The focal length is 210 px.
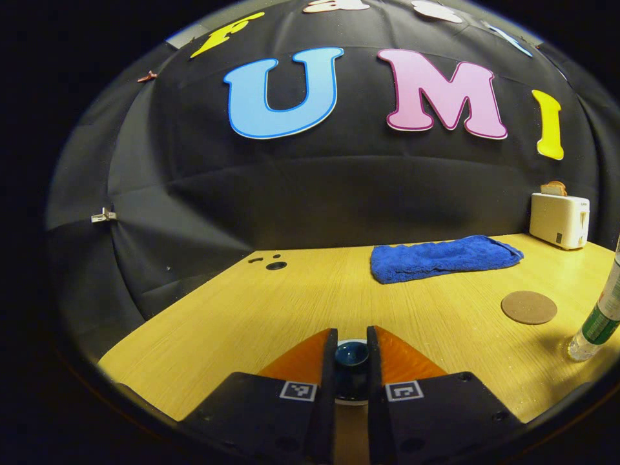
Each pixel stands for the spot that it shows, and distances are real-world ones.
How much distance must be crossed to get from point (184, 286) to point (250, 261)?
300 mm

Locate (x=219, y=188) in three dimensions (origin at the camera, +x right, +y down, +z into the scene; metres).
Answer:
(-0.271, -0.143, 0.556)

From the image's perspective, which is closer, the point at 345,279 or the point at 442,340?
the point at 442,340

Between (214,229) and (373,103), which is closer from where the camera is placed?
(373,103)

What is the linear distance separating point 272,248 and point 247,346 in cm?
42.2

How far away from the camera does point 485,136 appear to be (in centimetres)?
32.1

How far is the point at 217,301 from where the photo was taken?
35.4 cm

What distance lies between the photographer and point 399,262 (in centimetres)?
35.9

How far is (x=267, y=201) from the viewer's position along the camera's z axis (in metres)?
0.548

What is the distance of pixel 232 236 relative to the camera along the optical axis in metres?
0.631

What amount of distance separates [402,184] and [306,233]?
29.5 centimetres

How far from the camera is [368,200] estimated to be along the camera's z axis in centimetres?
48.7

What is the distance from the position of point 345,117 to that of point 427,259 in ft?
1.306

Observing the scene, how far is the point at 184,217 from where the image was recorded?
0.606 metres

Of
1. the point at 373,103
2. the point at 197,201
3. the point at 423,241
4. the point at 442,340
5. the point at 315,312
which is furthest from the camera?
the point at 197,201

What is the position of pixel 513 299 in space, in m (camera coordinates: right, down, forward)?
(0.291, 0.114, 0.175)

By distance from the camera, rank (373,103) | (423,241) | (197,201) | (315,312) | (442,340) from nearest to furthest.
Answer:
(442,340) < (315,312) < (373,103) < (423,241) < (197,201)

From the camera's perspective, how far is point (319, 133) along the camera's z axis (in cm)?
43.3

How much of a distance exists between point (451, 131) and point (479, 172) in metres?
0.142

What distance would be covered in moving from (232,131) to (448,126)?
547mm

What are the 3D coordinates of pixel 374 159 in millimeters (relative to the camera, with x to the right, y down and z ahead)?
(144, -193, 434)

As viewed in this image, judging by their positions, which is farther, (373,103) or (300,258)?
(300,258)

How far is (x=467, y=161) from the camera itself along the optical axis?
0.369 metres
